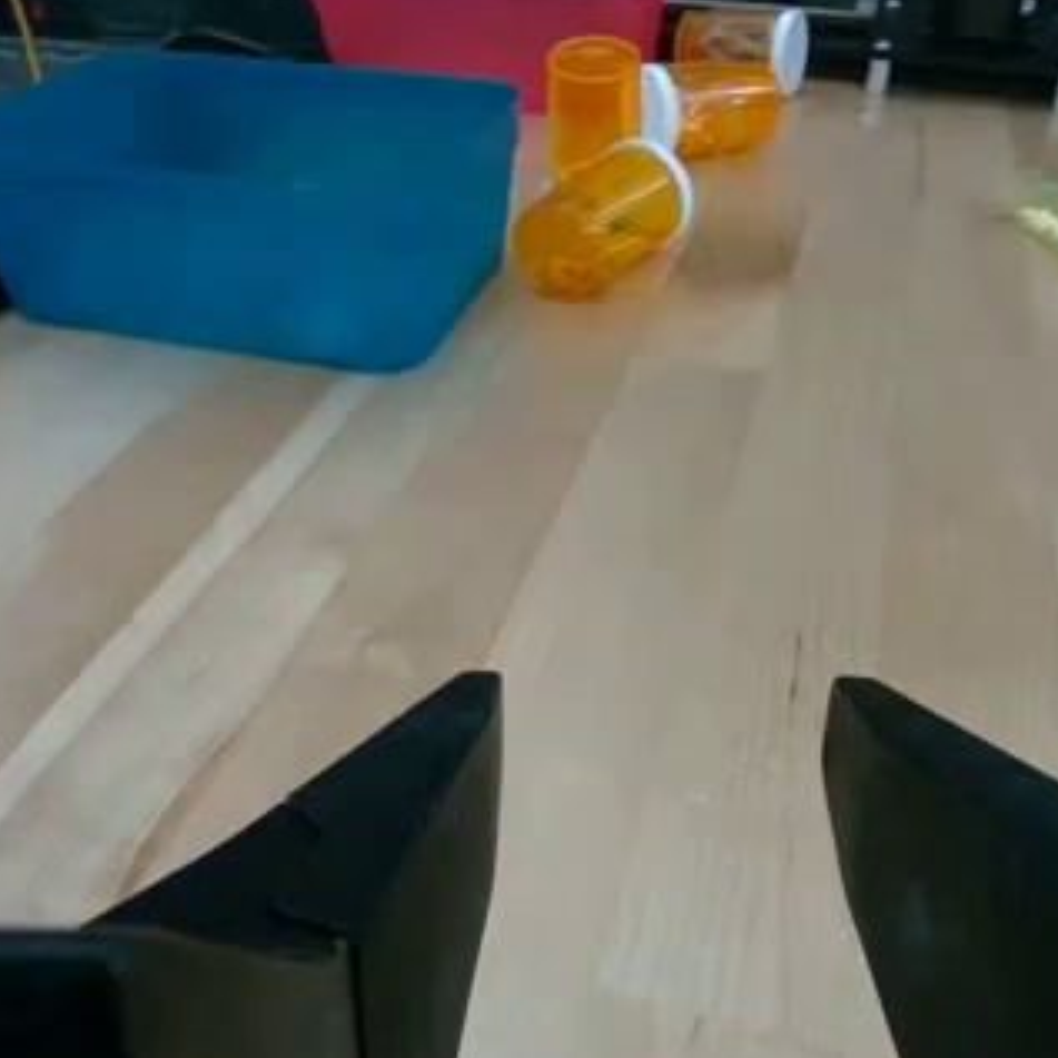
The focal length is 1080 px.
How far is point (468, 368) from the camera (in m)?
0.385
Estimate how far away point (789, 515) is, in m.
0.319
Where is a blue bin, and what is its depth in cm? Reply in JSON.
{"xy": [221, 201], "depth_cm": 34.6}
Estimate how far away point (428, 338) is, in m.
0.383
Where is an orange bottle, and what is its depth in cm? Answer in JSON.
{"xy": [602, 225], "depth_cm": 41.7}
